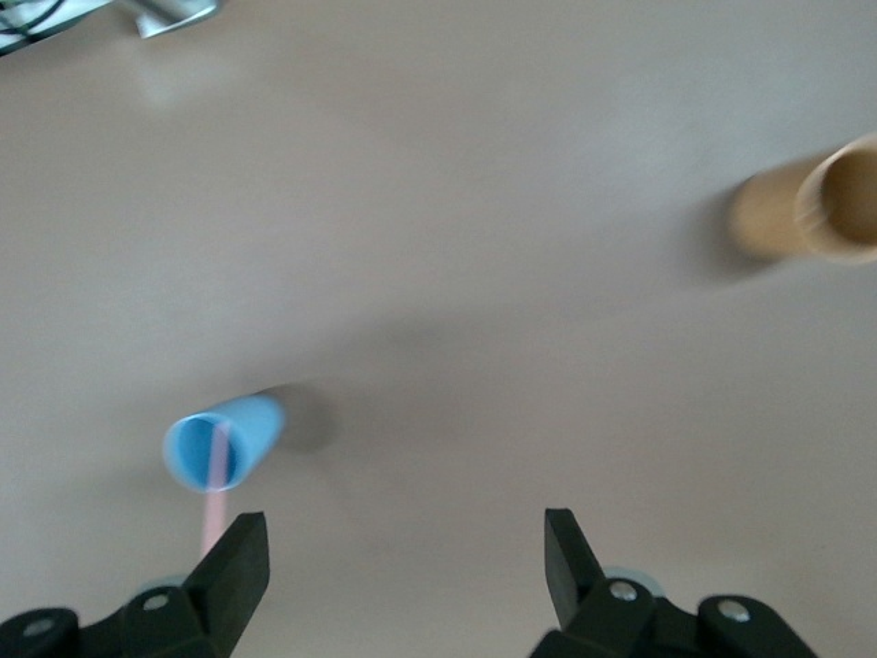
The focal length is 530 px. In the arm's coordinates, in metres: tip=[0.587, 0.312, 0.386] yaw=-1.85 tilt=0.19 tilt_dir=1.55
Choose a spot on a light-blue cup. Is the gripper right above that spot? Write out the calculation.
Light-blue cup: at (254, 417)
Spot straight below the gripper: (497, 328)
Offset right in the image ≈ -0.238 m
Offset up in the image ≈ -0.084 m
Image right, in the arm's axes = (cos(yaw), sin(yaw)) = (cos(-1.85), sin(-1.85)) = (-0.276, -0.961)
Image up, in the arm's axes = (-sin(yaw), cos(yaw)) = (0.961, -0.276)
Move = offset right · image right + offset up · image up = -0.238 · (-0.276, -0.961) + (-0.084) · (0.961, -0.276) = (-0.015, 0.252) m
New position = tip + move = (0.587, 0.312) + (-0.015, 0.252) = (0.572, 0.564) m
Distance to move = √((-0.015)² + 0.252²) = 0.252 m
Lined up (within 0.02 m)? 0.252 ≥ 0.02, so no
